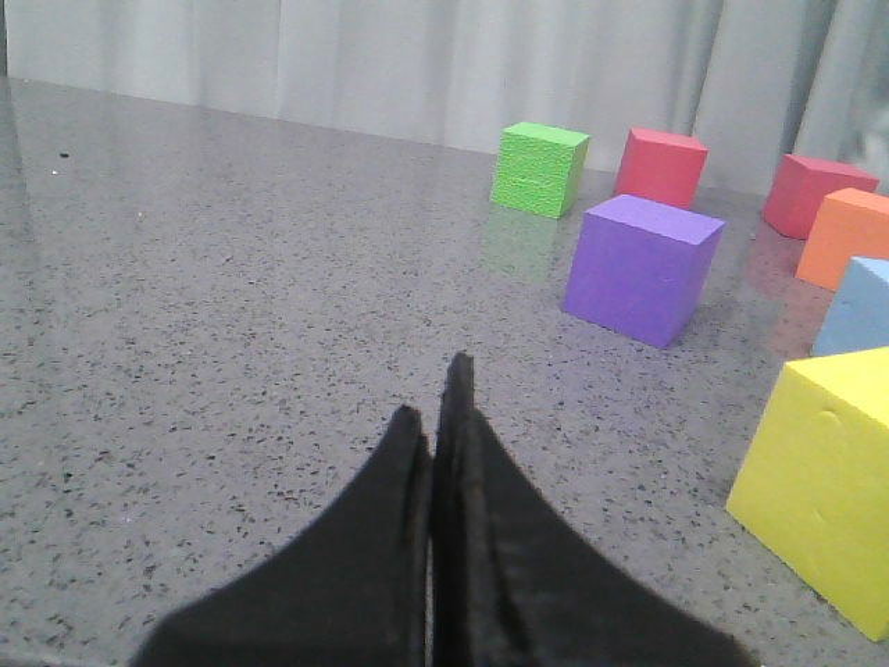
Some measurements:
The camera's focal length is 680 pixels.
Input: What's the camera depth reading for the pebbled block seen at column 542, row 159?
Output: approx. 21.1 inches
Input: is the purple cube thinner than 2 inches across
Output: no
